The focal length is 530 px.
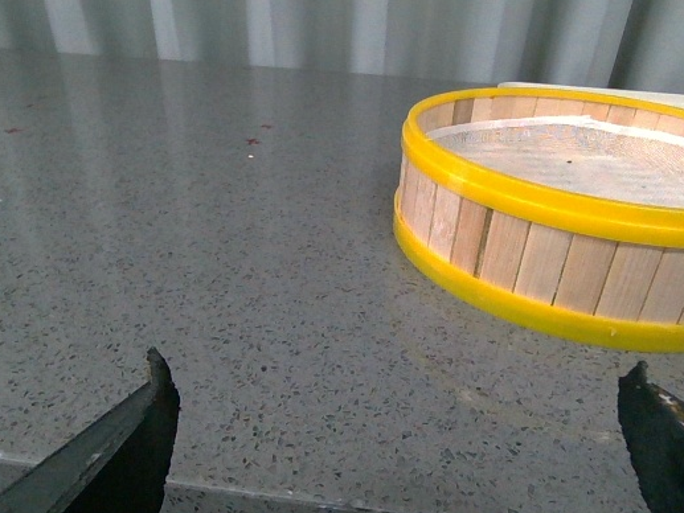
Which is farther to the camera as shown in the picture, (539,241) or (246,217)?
(246,217)

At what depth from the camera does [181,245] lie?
11.80 inches

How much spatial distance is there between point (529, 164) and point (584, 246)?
15.7 cm

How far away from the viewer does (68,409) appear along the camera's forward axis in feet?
0.621

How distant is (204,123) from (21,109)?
0.193 metres

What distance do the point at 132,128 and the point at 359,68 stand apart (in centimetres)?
39.0

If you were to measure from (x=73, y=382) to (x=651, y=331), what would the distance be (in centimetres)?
23.9

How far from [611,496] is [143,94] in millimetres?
622

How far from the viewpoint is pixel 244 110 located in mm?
575

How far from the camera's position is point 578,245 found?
0.216 m

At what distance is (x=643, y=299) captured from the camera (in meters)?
0.219

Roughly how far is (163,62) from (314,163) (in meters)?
0.497

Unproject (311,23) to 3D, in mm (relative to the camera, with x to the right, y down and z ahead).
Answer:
(-43, -331, 764)

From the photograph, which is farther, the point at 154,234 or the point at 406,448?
the point at 154,234

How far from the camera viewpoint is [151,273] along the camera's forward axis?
0.273m

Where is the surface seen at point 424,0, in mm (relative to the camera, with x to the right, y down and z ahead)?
(113, -352, 740)

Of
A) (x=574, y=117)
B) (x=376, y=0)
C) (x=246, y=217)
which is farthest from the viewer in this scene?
(x=376, y=0)

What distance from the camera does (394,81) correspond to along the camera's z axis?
2.479 ft

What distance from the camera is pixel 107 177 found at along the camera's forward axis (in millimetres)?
386

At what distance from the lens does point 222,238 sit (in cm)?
30.8

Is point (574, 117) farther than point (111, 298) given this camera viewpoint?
Yes

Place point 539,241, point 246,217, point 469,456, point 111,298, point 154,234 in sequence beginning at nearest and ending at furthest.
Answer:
point 469,456 < point 539,241 < point 111,298 < point 154,234 < point 246,217

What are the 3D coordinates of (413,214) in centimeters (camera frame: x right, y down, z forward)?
(3.9, -2.2, 28.6)
